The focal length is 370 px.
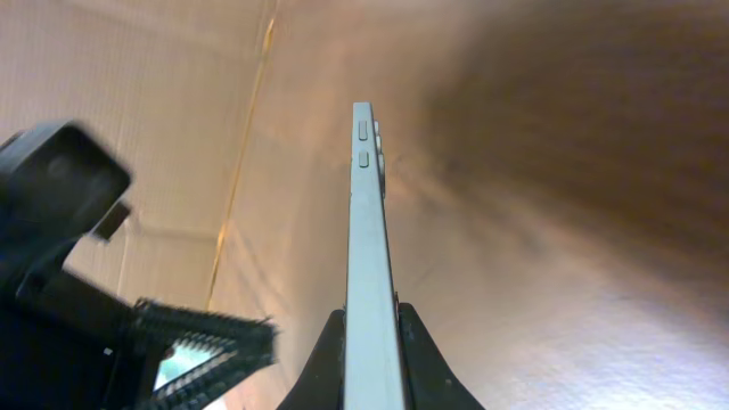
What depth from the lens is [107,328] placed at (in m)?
0.17

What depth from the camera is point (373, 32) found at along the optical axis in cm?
37.1

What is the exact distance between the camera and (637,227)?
148 mm

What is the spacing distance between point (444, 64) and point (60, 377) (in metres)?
0.28

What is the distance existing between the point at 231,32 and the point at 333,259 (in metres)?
0.55

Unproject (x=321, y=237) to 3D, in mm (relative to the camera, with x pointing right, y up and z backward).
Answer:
(-42, -36, -394)

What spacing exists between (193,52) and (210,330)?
665 mm

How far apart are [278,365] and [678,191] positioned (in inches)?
16.61

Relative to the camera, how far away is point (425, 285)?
248 millimetres

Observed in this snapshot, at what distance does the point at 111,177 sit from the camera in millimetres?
180

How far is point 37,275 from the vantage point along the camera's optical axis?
146 millimetres

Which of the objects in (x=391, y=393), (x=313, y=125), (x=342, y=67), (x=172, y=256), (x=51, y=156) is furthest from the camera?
(x=172, y=256)

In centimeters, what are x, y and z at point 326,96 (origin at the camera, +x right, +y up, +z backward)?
(-4.2, 12.9, -44.6)

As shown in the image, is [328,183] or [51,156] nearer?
[51,156]

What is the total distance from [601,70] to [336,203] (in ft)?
0.84

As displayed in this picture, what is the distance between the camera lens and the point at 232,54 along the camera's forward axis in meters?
0.71

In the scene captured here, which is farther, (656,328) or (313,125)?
(313,125)

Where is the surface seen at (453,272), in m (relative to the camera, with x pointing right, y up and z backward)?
(0.057, -0.043, -0.228)

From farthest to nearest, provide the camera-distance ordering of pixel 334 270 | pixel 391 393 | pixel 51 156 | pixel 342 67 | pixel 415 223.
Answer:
pixel 342 67 → pixel 334 270 → pixel 415 223 → pixel 51 156 → pixel 391 393

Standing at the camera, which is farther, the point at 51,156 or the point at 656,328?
the point at 51,156

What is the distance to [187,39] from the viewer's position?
0.67 metres

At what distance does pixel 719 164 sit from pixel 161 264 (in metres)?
0.85

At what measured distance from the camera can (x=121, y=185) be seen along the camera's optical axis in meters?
0.18
